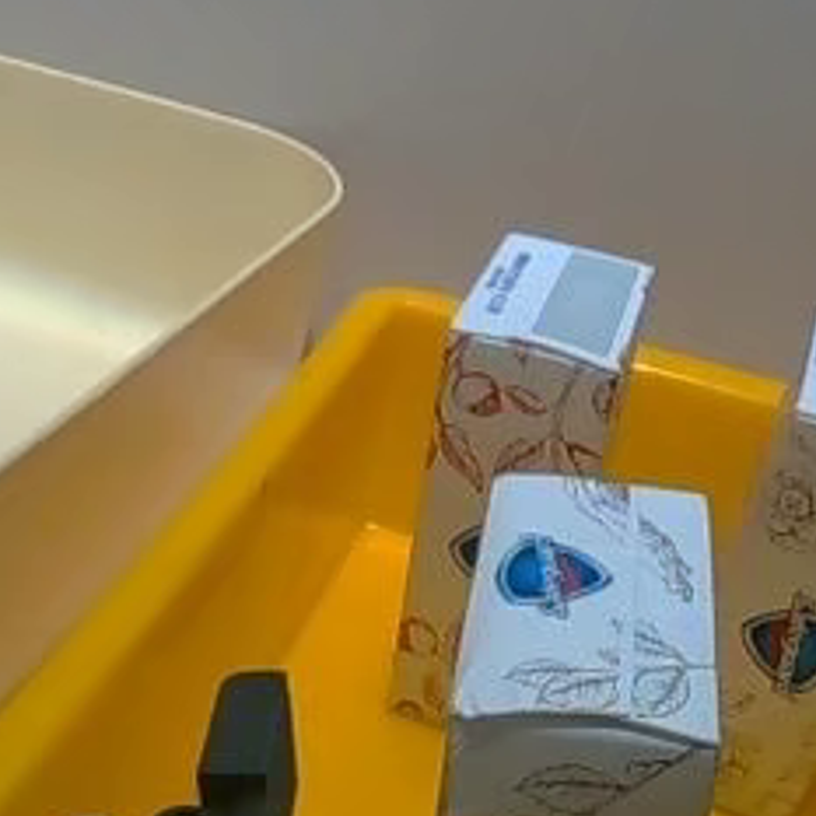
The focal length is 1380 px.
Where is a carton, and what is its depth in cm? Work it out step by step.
Position in the image: (579, 740)
Opposite edges: (449, 736), (714, 760)
Span in pixels = √((714 − 449)² + (760 − 736)²) = 266 px
True span ≈ 3.3 cm
Distance = focal length × true span / span in pixels = 1380 × 3.3 / 266 = 17.1 cm
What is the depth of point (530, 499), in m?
0.213
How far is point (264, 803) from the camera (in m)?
0.153
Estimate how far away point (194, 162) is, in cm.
43.0
